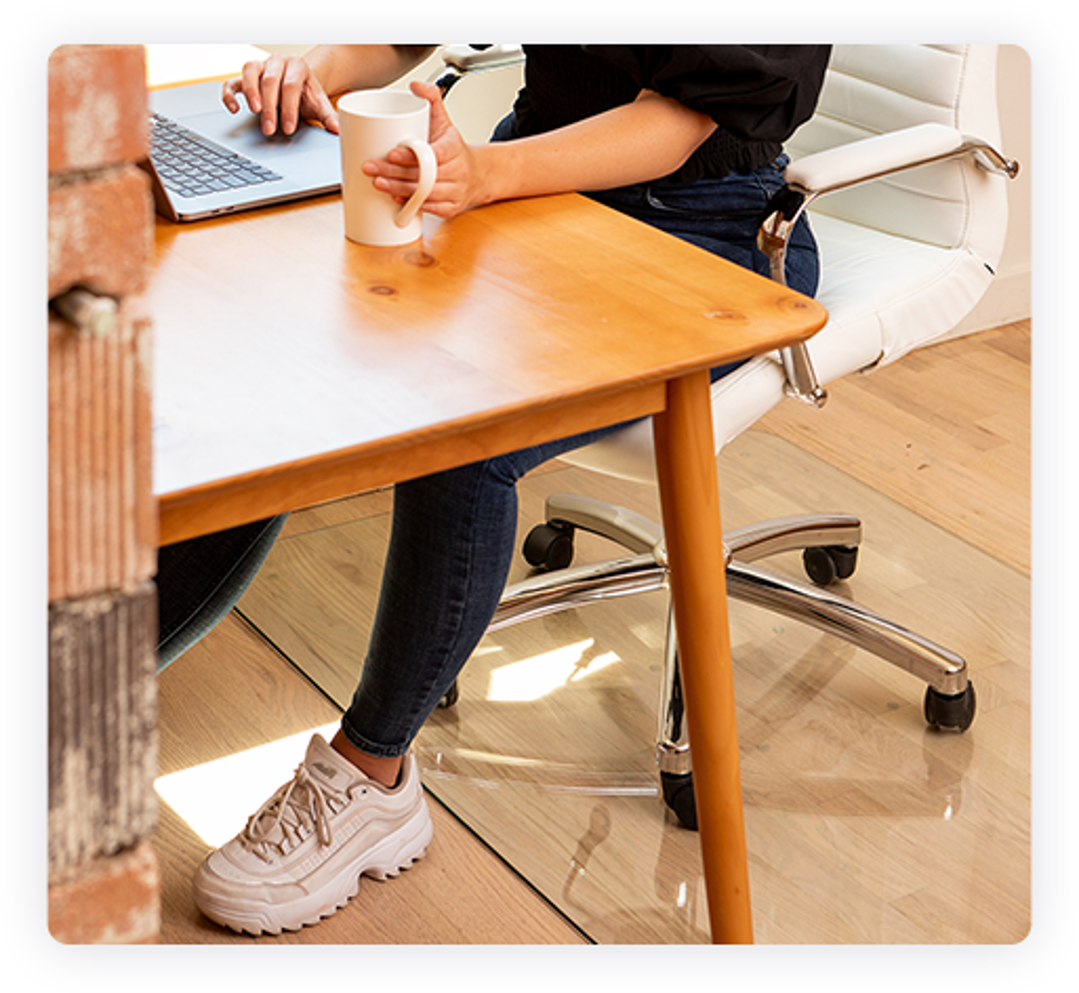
Operator: How far is the white ceramic mug from where the picture was taken?
Robot: Somewhere near 163 cm.
Operator: Report the depth value at the white sneaker.
Robot: 195 cm, roughly.
Operator: Tell me the distance from the camera to the laptop.
Robot: Roughly 182 cm.
Operator: Length of the straight line joining the white ceramic mug at (373,144) and the white sneaker at (314,846)?
Robot: Somewhere around 70 cm.
Operator: Looking at this photo, is pixel (114,665) farther from the camera than pixel (894,217)? Write 1 for yes and 0 for no.
Robot: 0
Operator: How far from the glass chair mat at (802,722) is the laptop at (230,156)?
Robot: The distance is about 91 cm.
Operator: Range to the laptop keyboard?
Robot: I'd say 180 cm.
